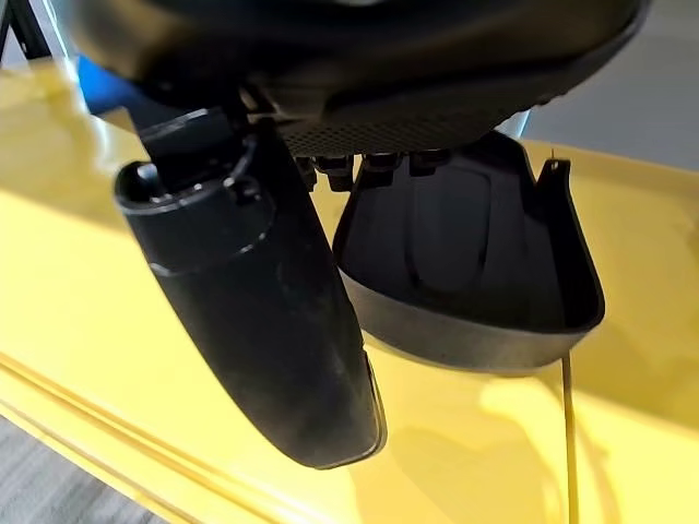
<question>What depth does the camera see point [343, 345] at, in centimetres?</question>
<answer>I'd estimate 8.0 centimetres.</answer>
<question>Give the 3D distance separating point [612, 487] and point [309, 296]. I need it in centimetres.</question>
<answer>It comes to 17.9 centimetres.</answer>
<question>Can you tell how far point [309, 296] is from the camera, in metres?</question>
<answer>The depth is 0.070 metres.</answer>
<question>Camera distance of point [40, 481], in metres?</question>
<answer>About 0.674 metres from the camera.</answer>
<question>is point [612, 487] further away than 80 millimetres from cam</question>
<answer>yep</answer>
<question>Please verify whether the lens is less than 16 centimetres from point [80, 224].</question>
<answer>nope</answer>
